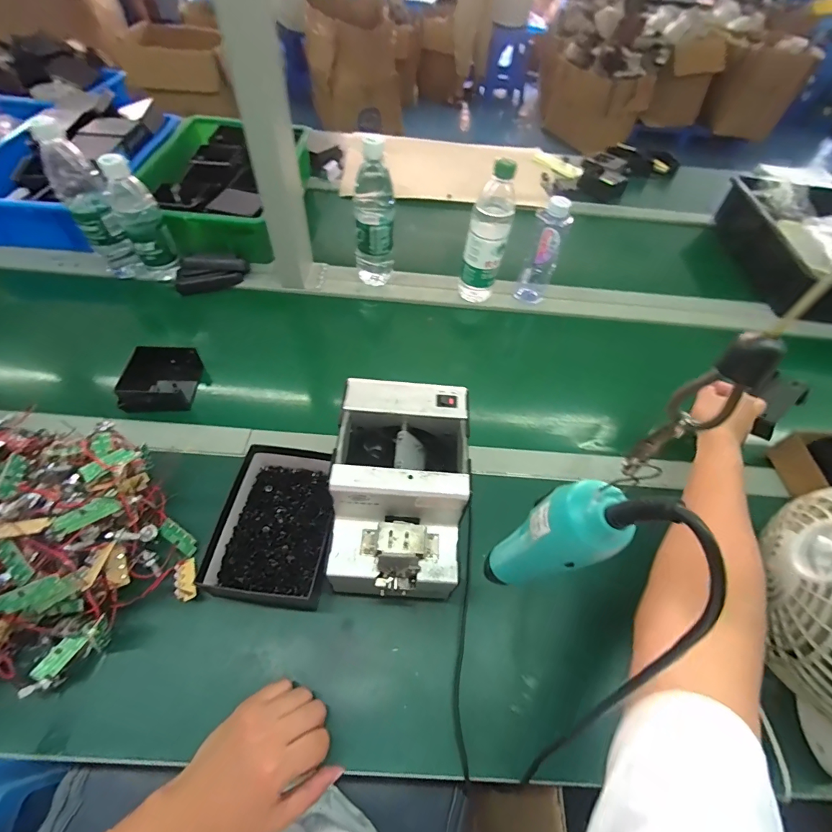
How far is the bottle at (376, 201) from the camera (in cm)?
65.4
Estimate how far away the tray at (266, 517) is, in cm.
44.7
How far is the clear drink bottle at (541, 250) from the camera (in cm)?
68.1
